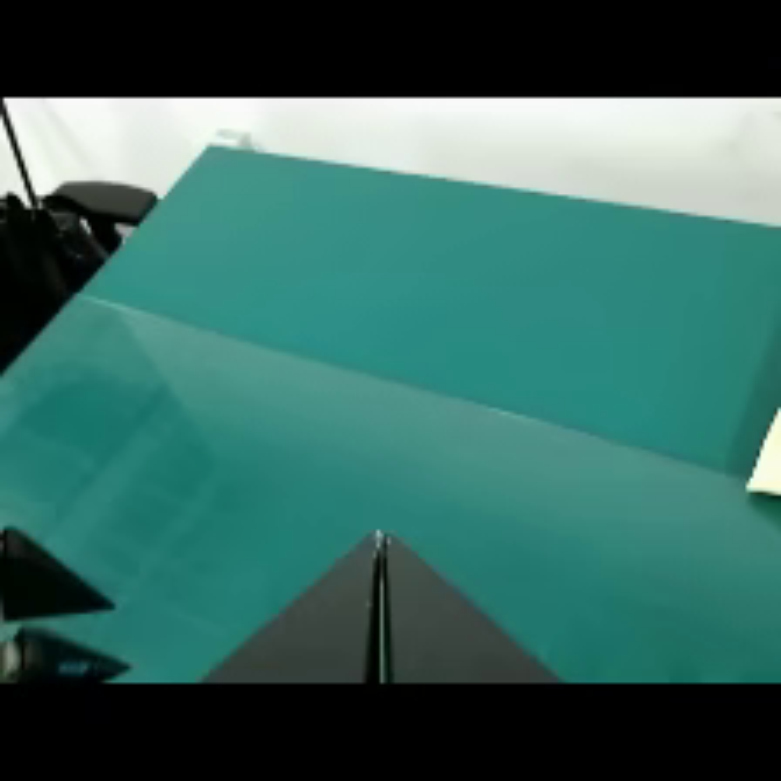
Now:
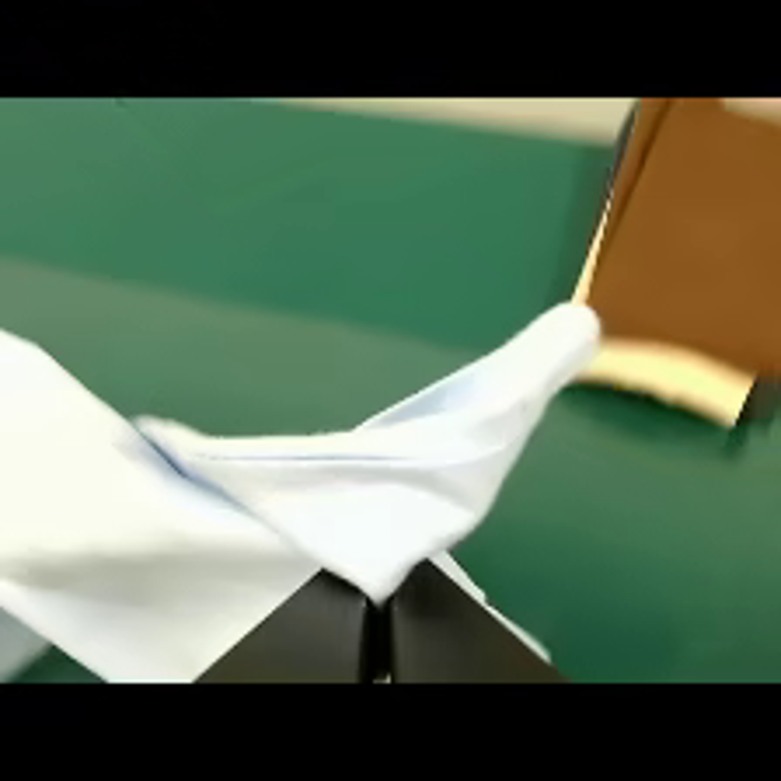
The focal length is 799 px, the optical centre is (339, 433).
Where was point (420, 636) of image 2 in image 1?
on the gripper
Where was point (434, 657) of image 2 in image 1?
on the gripper
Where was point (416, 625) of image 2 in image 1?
on the gripper
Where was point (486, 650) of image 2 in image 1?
on the gripper
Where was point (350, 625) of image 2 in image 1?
on the gripper
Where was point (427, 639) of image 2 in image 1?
on the gripper
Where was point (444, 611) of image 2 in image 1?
on the gripper
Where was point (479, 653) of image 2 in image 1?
on the gripper
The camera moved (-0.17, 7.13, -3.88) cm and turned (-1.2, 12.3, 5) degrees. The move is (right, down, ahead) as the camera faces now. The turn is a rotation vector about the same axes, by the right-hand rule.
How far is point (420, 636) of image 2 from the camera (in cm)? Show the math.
In image 1: it moves with the camera, so can't triangulate
Depth ≈ 12.1 cm
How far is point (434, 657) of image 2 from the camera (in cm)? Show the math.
In image 1: it moves with the camera, so can't triangulate
Depth ≈ 11.3 cm
